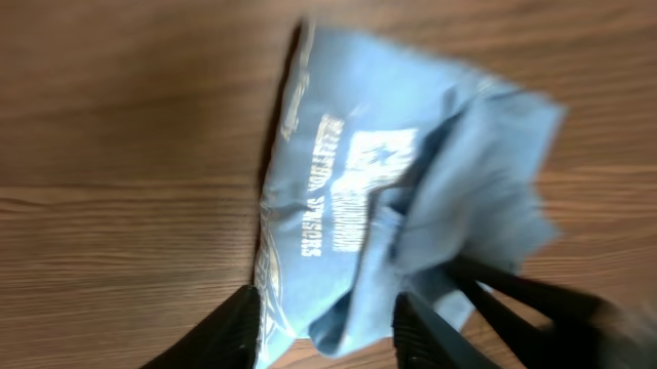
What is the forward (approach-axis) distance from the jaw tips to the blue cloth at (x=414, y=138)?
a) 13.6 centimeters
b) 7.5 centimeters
a

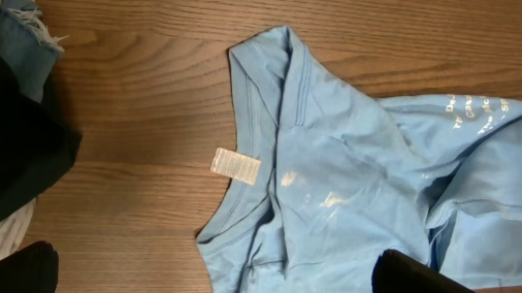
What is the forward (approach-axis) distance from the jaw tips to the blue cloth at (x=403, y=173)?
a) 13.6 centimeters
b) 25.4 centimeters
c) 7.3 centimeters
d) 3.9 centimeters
b

